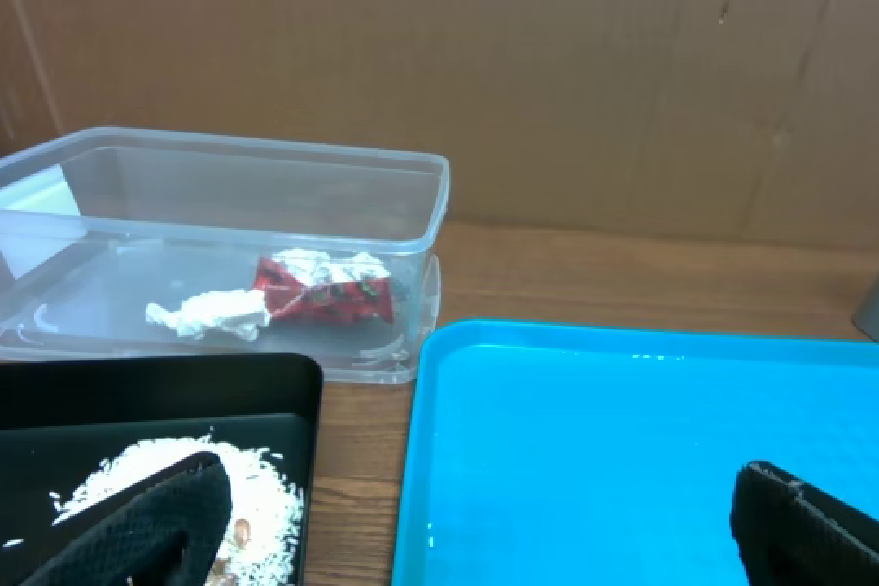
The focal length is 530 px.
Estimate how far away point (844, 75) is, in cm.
54.1
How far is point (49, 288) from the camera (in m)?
0.355
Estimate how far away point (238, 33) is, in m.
0.520
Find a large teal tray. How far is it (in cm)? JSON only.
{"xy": [588, 430], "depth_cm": 34.1}
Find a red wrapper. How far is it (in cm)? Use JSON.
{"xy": [354, 301], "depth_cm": 35.3}
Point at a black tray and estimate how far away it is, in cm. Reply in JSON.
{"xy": [52, 414], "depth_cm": 30.8}
